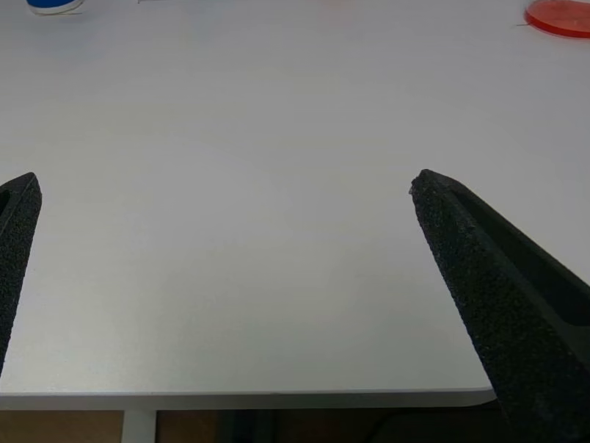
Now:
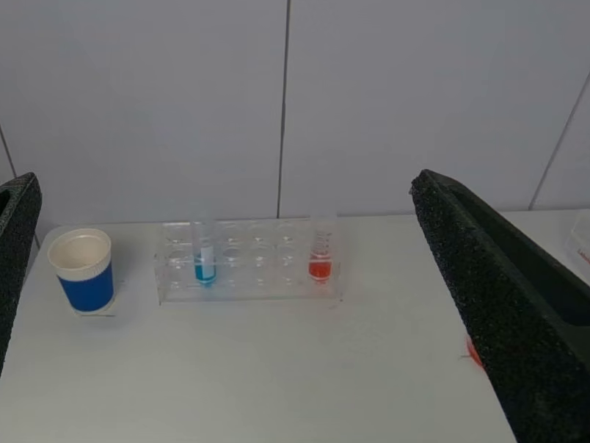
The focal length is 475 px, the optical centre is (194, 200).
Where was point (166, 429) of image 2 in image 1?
[144, 92]
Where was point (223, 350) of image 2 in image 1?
[216, 31]
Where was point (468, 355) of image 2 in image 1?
[526, 23]
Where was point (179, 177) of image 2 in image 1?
out of view
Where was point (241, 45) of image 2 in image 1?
out of view
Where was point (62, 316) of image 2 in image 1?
[16, 15]
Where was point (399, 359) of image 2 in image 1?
[437, 30]
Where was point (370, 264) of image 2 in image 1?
out of view
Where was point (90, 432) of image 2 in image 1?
[48, 99]
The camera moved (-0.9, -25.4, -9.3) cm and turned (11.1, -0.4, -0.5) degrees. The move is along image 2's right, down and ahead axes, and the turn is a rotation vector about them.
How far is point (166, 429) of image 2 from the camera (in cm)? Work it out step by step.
Match in image 1: (144, 92)
Lens distortion: small
With the camera's turn undone = (144, 92) rotated by (-11.1, 0.4, 0.5) degrees = (149, 185)
Parallax in y = 185 − 429 = -244 px
Pixels from centre = 185 − 200 = -15 px
Depth = (focal length × move down − pixels from centre × move ahead) ÷ parallax = (475 × (-25.4) − (-15) × (-9.3)) ÷ (-244) = (-12065 − 139.5) ÷ (-244) = -12204.5 ÷ (-244) = 50.0 cm
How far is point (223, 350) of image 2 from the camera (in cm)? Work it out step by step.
Match in image 1: (216, 31)
Lens distortion: small
With the camera's turn undone = (216, 31) rotated by (-11.1, 0.4, 0.5) degrees = (219, 129)
Parallax in y = 129 − 350 = -221 px
Pixels from centre = 129 − 200 = -71 px
Depth = (focal length × move down − pixels from centre × move ahead) ÷ parallax = (475 × (-25.4) − (-71) × (-9.3)) ÷ (-221) = (-12065 − 660.3) ÷ (-221) = -12725.3 ÷ (-221) = 57.6 cm
